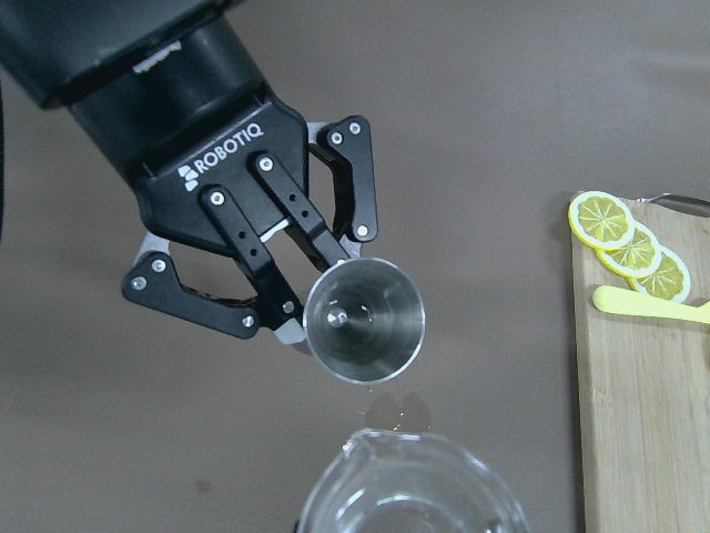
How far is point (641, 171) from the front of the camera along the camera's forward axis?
0.509m

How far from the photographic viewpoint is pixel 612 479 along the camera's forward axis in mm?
380

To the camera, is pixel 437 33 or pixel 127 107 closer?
pixel 127 107

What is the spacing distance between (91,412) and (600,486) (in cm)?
37.2

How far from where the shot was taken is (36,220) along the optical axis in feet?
1.324

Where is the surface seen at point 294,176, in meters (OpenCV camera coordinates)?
(-0.028, -0.040, 0.229)

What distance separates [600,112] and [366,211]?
0.398m

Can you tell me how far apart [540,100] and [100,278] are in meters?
0.443

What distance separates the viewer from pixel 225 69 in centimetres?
19.9

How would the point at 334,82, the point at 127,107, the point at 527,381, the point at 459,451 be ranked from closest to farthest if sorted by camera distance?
the point at 127,107 < the point at 459,451 < the point at 527,381 < the point at 334,82

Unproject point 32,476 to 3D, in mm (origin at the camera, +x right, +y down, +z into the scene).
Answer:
(-216, 142, 341)

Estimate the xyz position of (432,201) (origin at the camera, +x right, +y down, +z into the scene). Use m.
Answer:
(0.068, -0.057, 0.462)

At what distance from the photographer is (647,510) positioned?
1.231ft

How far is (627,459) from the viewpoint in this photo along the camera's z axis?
0.387 meters

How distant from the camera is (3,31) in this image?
147 mm

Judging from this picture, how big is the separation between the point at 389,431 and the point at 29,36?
32.8 centimetres

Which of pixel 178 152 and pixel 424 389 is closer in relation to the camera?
pixel 178 152

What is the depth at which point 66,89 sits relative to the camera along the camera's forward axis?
0.526 feet

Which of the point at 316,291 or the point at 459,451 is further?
the point at 459,451

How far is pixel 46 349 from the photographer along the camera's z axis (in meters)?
0.371

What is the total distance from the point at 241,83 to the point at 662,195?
0.449m

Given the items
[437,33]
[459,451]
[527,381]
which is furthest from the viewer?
[437,33]

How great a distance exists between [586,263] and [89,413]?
16.08 inches
